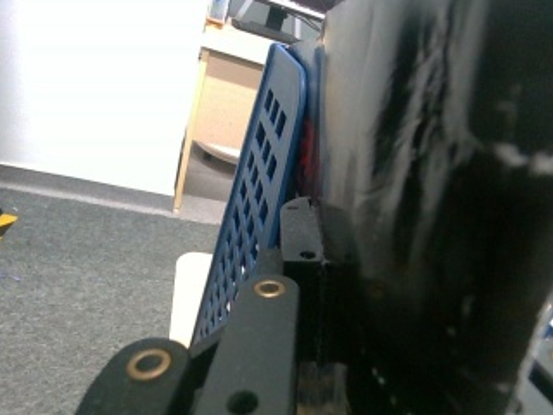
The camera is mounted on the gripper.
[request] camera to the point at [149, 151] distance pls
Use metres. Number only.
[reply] 1.459
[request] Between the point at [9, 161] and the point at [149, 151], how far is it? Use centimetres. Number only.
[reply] 51.1
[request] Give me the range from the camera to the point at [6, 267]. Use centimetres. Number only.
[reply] 110.2
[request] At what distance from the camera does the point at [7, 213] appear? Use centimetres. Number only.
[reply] 128.9
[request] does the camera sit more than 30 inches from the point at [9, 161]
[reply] yep
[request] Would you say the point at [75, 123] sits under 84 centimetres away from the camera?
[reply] nope
